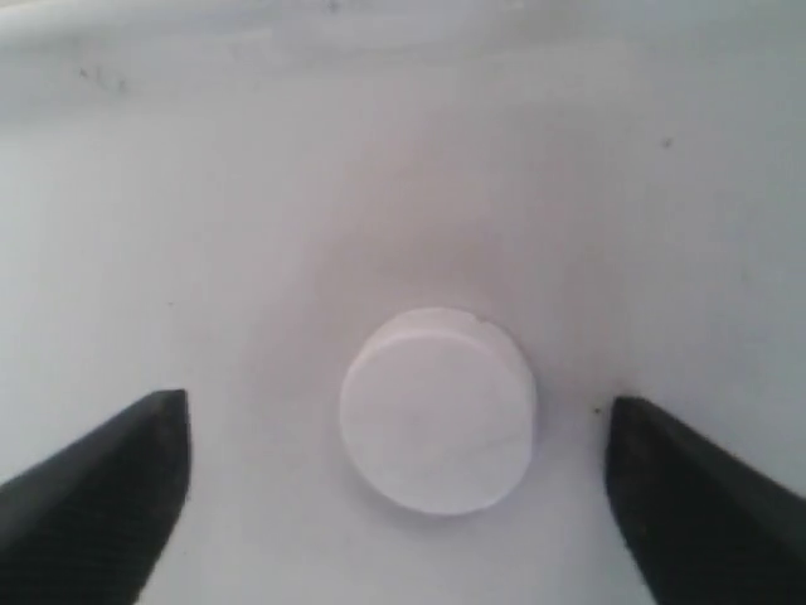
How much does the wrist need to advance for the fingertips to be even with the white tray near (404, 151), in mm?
18 millimetres

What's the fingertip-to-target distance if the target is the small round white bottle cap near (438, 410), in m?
0.008 metres

